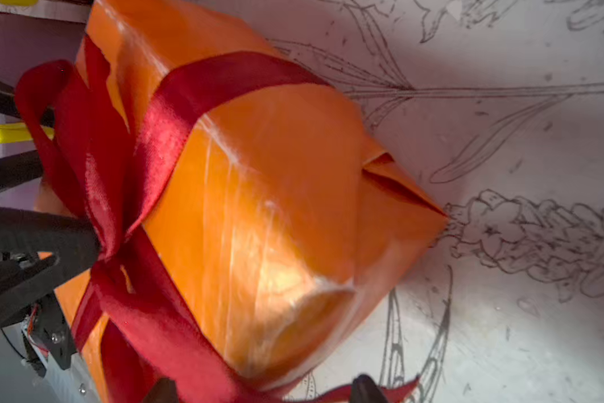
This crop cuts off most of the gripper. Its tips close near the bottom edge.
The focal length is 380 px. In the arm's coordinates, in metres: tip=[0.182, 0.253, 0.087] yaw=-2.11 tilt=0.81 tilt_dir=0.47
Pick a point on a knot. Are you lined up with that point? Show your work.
Knot: pixel (110, 248)
Going straight down, the gripper lands at: (286, 384)
Gap right in the image ≈ -0.060 m
Gap up in the image ≈ 0.027 m
Image right, in the arm's axes = (cos(yaw), sin(yaw)) = (cos(-2.11), sin(-2.11)) = (-0.513, -0.858)
Image up, in the arm's axes = (-sin(yaw), cos(yaw)) = (0.858, -0.513)
Move = gap right · image right + gap up · image up = -0.060 · (-0.513, -0.858) + 0.027 · (0.858, -0.513) = (0.054, 0.038) m
New position = tip + move = (0.182, 0.253) + (0.054, 0.038) = (0.236, 0.291) m
Length of the move = √(0.054² + 0.038²) = 0.066 m
Lined up (within 0.02 m)? 0.066 ≥ 0.02, so no
